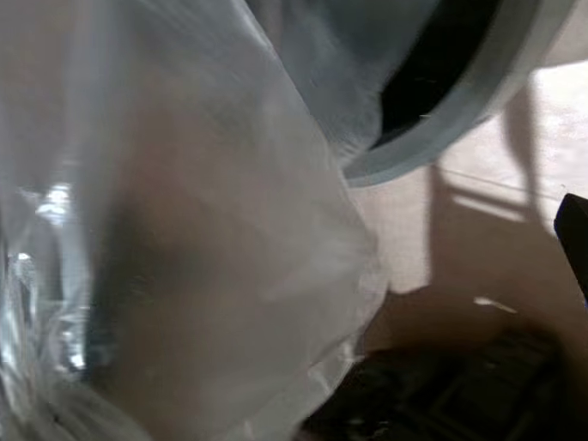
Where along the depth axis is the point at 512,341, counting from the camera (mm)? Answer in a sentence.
The depth is 556 mm.
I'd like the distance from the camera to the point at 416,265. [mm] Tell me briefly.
688 mm.
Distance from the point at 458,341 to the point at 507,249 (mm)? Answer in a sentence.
That's roughly 188 mm.
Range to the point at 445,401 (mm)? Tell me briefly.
541 mm.
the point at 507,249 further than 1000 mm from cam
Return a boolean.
False
